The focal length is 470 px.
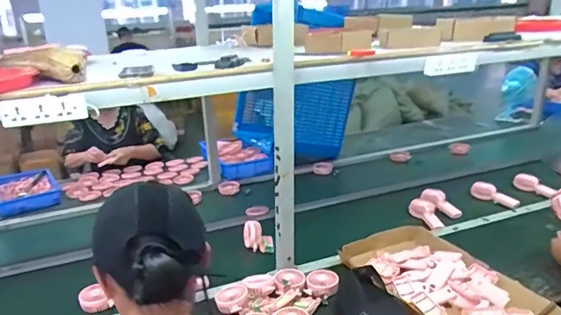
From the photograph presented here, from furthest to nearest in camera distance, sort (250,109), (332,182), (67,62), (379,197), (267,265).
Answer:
(250,109)
(332,182)
(379,197)
(267,265)
(67,62)

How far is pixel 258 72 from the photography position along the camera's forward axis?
3.734ft

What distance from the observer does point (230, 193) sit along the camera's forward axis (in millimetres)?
1855

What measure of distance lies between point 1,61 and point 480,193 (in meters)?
1.589

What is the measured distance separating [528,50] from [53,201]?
1.771 meters

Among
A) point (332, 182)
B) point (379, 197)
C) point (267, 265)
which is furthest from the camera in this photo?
point (332, 182)

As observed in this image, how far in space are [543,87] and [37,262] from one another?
88.76 inches

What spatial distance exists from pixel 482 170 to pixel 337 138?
59.0cm

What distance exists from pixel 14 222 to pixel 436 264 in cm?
158.6

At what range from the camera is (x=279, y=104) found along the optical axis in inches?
44.98

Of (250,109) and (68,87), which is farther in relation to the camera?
(250,109)

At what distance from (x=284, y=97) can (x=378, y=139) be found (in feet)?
4.173

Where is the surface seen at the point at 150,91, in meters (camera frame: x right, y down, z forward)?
(-0.297, -0.150, 1.062)

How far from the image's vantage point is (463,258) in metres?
1.298

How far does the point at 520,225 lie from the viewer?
1.535 meters

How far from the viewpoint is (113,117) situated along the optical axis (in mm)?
2179

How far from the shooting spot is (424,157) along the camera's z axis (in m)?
2.071

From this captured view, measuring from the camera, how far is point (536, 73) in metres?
2.276

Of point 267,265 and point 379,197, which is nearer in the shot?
point 267,265

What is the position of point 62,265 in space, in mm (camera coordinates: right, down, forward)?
(-698, 346, 1446)

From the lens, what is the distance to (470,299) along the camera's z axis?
115.3 centimetres

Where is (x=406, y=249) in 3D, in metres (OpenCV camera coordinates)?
(0.359, 0.263, 1.345)

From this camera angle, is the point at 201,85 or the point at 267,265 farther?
the point at 267,265
